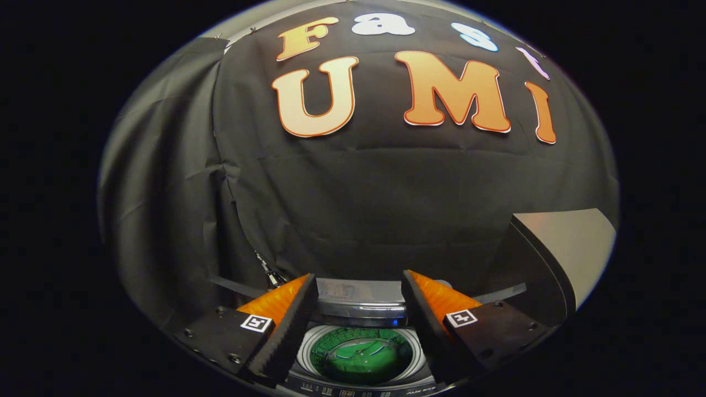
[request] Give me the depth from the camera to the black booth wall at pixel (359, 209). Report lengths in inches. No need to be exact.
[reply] I'd say 24 inches.
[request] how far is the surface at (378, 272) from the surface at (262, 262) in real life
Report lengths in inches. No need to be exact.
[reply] I get 21 inches.
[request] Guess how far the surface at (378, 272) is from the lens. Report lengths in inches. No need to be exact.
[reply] 29 inches from the camera.
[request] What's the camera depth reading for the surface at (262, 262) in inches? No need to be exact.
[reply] About 28 inches.
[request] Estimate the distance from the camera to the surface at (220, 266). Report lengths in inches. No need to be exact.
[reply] Maybe 19 inches.
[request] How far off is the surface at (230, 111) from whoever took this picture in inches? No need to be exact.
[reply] Somewhere near 18 inches.
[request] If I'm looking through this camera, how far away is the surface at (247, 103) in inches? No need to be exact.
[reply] Close to 19 inches.
